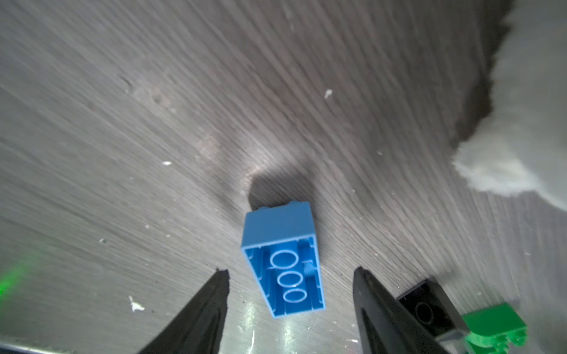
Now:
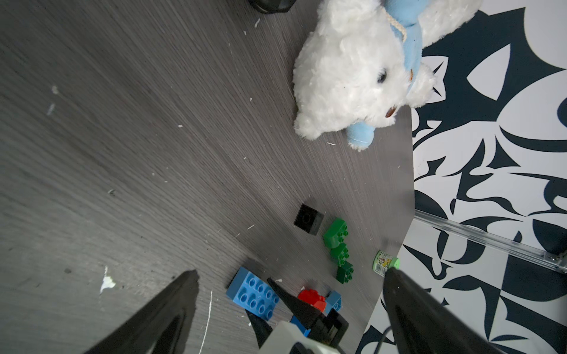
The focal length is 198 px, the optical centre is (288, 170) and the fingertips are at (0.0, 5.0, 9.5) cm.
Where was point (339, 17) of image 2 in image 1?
out of view
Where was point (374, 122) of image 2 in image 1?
out of view
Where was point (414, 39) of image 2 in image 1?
out of view
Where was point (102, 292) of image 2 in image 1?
[135, 312]
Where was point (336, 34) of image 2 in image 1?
out of view
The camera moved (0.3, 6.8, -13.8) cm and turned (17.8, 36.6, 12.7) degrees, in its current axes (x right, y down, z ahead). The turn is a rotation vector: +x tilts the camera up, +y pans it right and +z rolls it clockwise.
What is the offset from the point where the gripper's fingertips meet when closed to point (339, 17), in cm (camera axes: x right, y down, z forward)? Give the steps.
Match in image 1: out of view, so can't triangulate
Depth ≈ 16.1 cm
Right of the camera ≈ 4.1 cm
Down from the camera ≈ -11.7 cm
Offset = (right, down, depth) - fingertips = (4.1, -11.7, 16.1) - (0.0, 5.0, 9.5) = (4.1, -16.7, 6.6) cm
Would the fingertips close on that exact spot? no
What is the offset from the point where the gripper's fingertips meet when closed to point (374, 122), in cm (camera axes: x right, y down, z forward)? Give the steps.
Match in image 1: out of view, so can't triangulate
Depth ≈ 21.7 cm
Right of the camera ≈ 9.3 cm
Down from the camera ≈ -4.9 cm
Offset = (right, down, depth) - fingertips = (9.3, -4.9, 21.7) - (0.0, 5.0, 9.5) = (9.3, -9.9, 12.2) cm
Would the fingertips close on that exact spot? no
